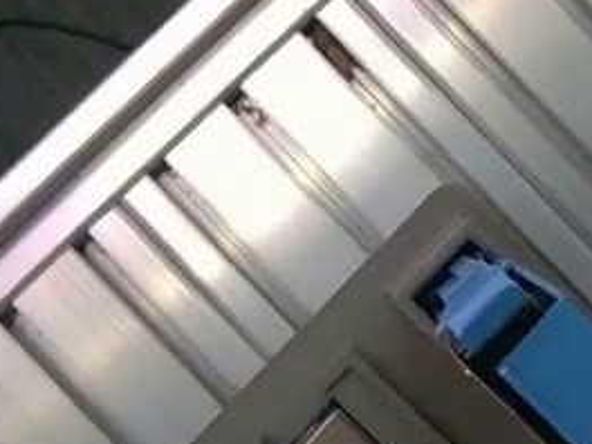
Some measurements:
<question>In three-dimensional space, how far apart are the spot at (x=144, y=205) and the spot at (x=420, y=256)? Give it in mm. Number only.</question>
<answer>109</answer>
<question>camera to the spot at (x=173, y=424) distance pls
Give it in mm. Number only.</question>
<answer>349</answer>
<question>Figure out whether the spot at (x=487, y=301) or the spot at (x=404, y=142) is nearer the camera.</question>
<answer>spot at (x=487, y=301)</answer>
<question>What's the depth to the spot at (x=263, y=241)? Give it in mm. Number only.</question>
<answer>346</answer>
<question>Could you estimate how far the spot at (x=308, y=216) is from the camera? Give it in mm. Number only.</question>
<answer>344</answer>
